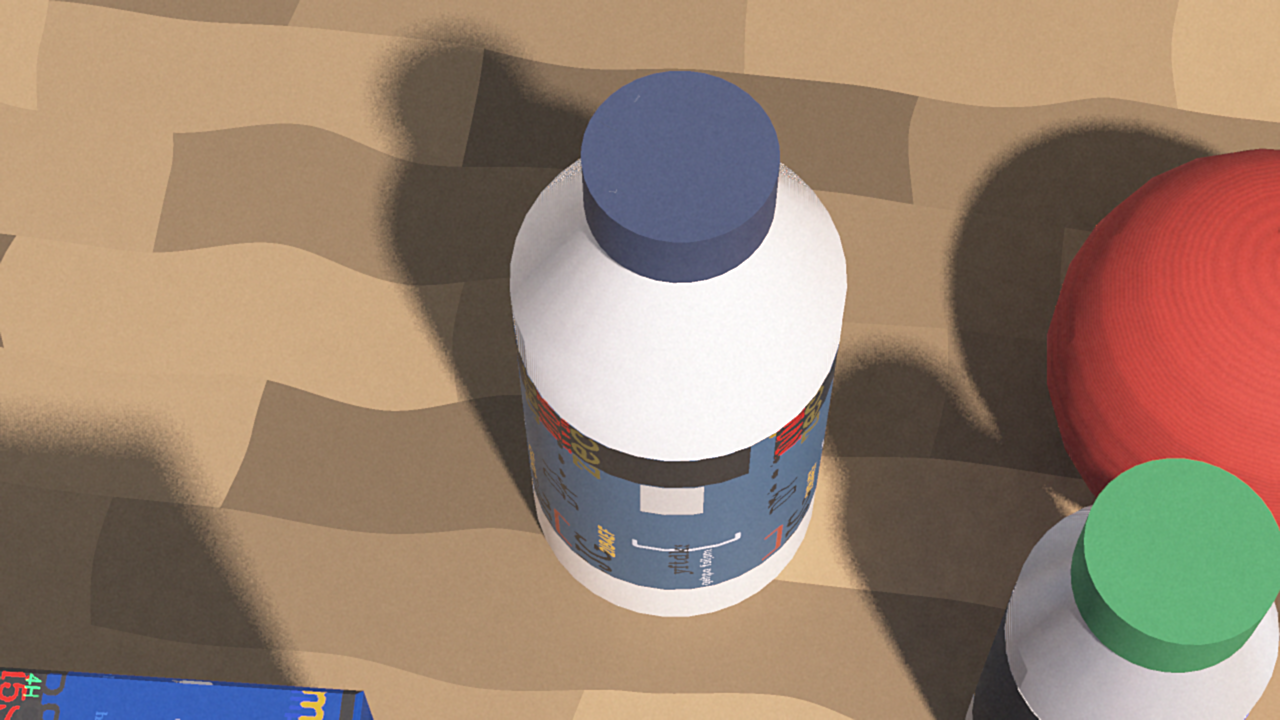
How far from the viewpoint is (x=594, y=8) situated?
0.525 meters

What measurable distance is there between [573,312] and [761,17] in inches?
6.39

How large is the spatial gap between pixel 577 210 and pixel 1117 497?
0.311ft

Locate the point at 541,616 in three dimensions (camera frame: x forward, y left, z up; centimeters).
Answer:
(46.4, 1.9, -5.0)

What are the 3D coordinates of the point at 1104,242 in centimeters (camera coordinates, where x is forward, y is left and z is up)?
(43.7, -8.4, 2.1)

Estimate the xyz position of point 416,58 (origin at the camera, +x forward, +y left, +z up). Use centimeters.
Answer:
(52.0, 4.8, 6.5)

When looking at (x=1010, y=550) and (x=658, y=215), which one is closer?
(x=658, y=215)

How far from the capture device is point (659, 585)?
0.449m

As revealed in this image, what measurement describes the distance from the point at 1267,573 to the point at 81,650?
22.7 cm

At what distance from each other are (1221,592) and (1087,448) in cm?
8.1

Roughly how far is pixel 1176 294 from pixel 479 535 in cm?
14.3

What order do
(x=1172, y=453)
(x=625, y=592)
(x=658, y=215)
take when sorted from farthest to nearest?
(x=625, y=592), (x=1172, y=453), (x=658, y=215)

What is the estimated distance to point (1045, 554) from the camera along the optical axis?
38.7 cm

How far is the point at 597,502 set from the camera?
42.2cm

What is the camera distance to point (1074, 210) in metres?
0.503

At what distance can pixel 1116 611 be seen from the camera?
356 millimetres

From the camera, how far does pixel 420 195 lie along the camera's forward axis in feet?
1.657

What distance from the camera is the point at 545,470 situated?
0.432 meters

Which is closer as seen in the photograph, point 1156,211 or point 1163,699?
point 1163,699

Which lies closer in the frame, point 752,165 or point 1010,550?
point 752,165

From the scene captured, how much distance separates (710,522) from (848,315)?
0.280 feet

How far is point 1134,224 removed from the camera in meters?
0.432

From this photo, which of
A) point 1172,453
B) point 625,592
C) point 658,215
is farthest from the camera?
point 625,592
